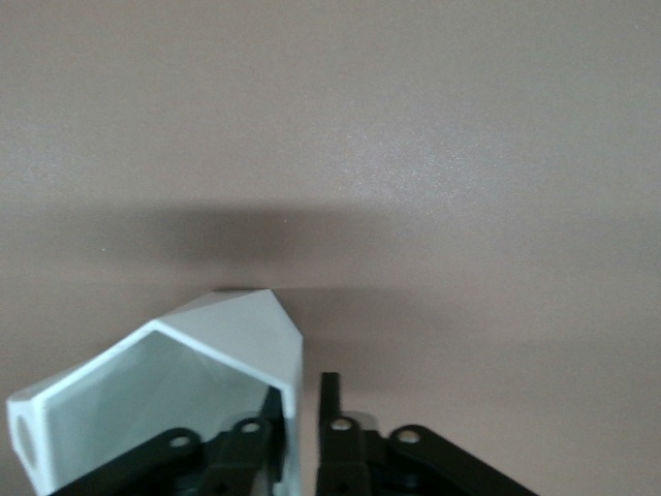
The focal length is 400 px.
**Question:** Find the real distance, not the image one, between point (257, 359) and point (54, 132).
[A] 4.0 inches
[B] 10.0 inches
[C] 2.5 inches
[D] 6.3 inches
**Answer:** D

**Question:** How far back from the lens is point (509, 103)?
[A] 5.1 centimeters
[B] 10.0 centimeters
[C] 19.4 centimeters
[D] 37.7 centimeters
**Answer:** C

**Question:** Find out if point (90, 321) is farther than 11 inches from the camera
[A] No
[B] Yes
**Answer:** A

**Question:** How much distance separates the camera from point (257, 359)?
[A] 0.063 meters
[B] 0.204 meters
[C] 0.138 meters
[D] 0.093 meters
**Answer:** C

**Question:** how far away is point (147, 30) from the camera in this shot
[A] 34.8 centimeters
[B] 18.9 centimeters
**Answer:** B

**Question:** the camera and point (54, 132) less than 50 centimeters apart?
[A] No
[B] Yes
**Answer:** B

